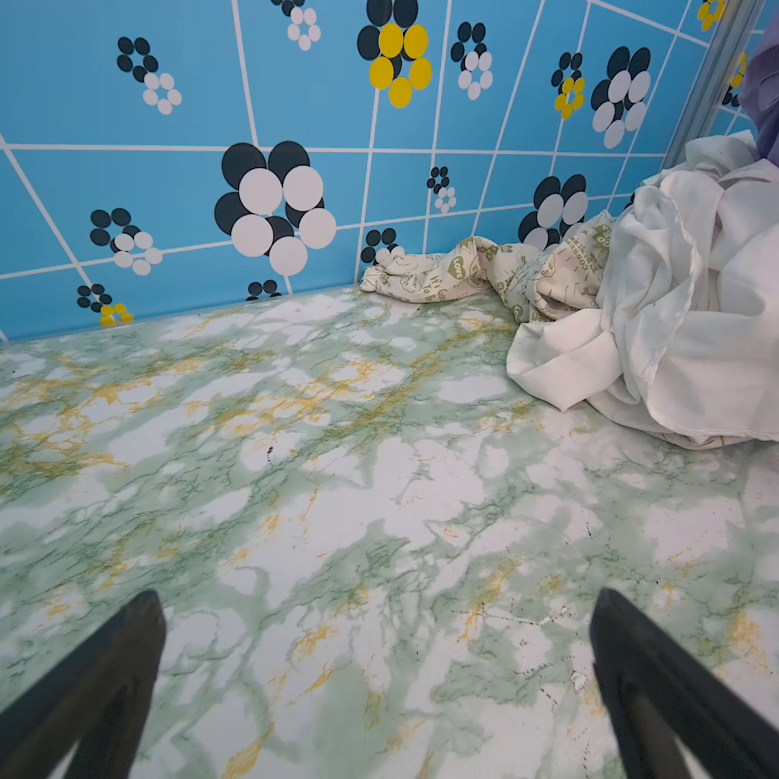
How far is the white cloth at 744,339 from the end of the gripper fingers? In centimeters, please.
Distance is 39.8 centimeters.
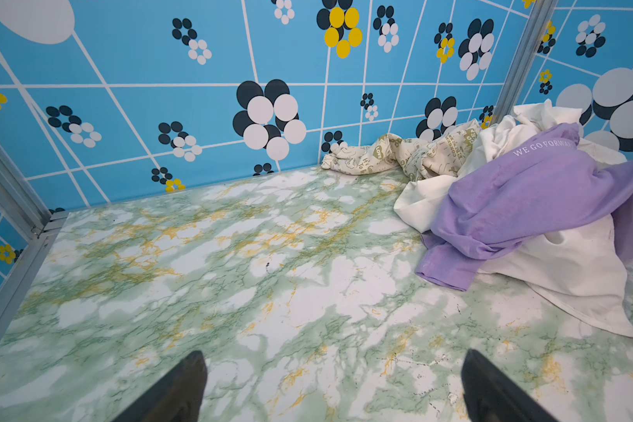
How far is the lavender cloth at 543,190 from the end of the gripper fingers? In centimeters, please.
Distance is 39.3 centimeters.
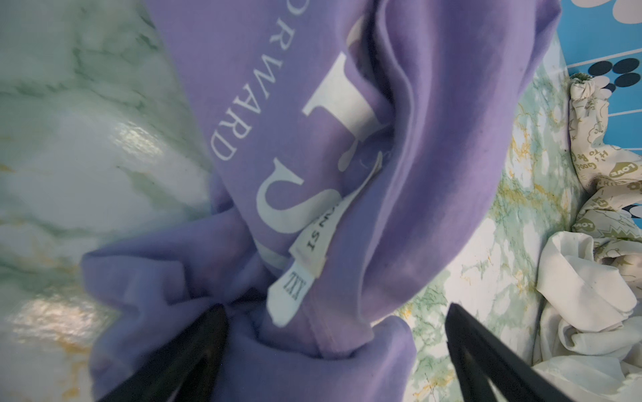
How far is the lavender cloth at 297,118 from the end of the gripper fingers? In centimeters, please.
Distance is 7.6 centimeters.
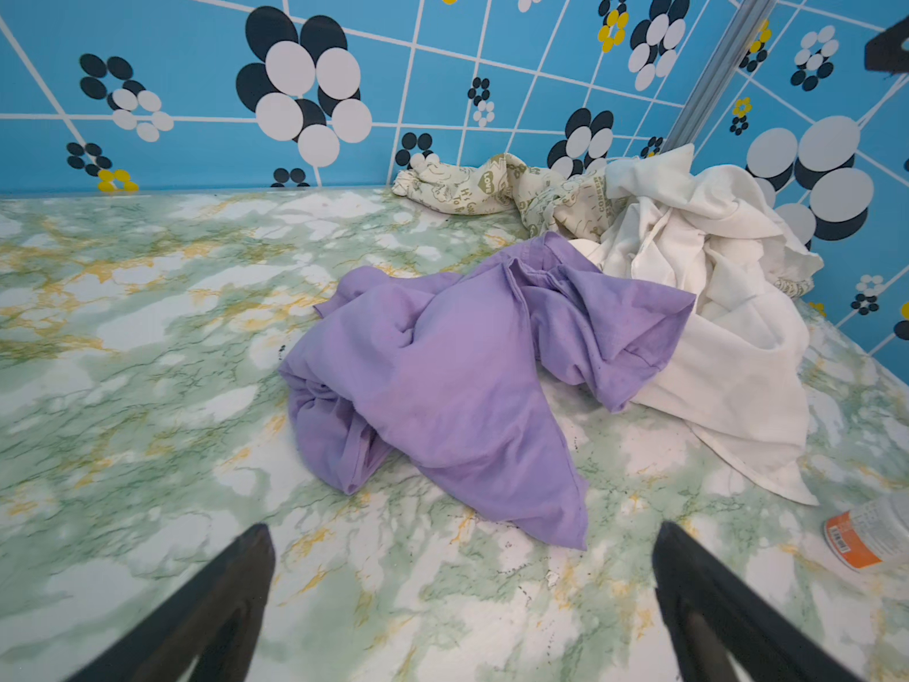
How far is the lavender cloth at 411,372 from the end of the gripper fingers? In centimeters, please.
Distance is 18.2 centimeters.
